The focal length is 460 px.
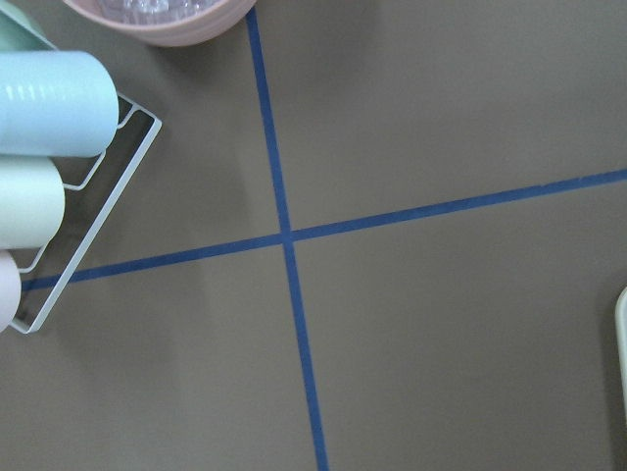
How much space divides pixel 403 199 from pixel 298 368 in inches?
7.07

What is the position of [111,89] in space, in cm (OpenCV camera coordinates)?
(-14.4, -10.6, 32.4)

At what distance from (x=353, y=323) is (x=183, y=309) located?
0.156 m

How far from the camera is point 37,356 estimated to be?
423mm

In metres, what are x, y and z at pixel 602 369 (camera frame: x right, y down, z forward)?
(0.253, 0.115, 0.399)

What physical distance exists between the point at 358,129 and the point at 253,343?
0.218 metres

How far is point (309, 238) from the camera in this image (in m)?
0.416

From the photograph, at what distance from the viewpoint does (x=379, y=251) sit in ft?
1.355

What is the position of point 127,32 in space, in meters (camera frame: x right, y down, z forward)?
(-0.139, -0.153, 0.340)

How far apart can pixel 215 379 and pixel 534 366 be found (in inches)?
11.23

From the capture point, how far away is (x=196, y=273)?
16.52 inches

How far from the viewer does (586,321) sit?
0.402 m

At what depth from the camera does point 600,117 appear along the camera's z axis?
0.410 metres

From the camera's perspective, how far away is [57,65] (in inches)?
11.99

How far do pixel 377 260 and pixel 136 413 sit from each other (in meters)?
0.261

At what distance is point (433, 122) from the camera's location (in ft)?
1.365

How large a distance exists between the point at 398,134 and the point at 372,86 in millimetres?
50

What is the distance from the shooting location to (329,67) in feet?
1.385
